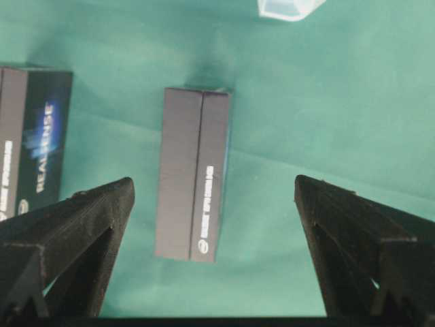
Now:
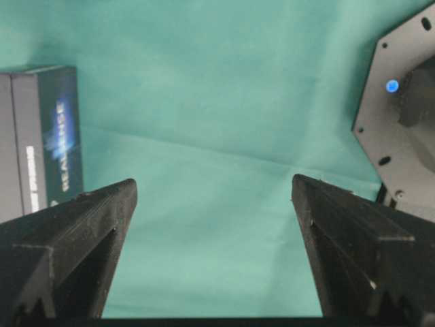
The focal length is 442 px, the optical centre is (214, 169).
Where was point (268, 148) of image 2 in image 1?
[422, 184]
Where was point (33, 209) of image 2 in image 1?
[202, 231]
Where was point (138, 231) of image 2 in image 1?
[274, 261]
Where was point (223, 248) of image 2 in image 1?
hidden
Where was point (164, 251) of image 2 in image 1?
[298, 285]
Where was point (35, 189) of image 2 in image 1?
[208, 210]
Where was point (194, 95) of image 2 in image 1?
[351, 125]
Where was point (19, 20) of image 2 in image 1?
[183, 40]
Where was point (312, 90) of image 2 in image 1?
out of view
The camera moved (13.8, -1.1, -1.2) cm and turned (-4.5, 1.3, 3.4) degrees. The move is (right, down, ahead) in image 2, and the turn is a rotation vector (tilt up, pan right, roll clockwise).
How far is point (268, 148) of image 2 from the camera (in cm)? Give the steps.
Match in image 1: (422, 184)
Lens distortion: small
With the camera's turn undone = (422, 184) rotated by (4.5, -1.3, -3.4) degrees = (410, 137)
Disparity in x = 410 - 268 = 142 px
Pixels from centre = 410 - 214 = 196 px
Depth = (focal length × move right - pixels from centre × move ahead) / disparity = (442 × 13.8 - 196 × (-1.2)) / 142 = (6099.6 - (-235.2)) / 142 = 6334.8 / 142 = 44.6 cm
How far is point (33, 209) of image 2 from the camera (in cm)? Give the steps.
Match in image 1: (202, 231)
Lens distortion: small
With the camera's turn undone = (202, 231) rotated by (4.5, -1.3, -3.4) degrees = (195, 197)
Disparity in x = 195 - 33 = 162 px
Pixels from centre = 195 - 214 = -19 px
Depth = (focal length × move right - pixels from centre × move ahead) / disparity = (442 × 13.8 - (-19) × (-1.2)) / 162 = (6099.6 - 22.8) / 162 = 6076.8 / 162 = 37.5 cm
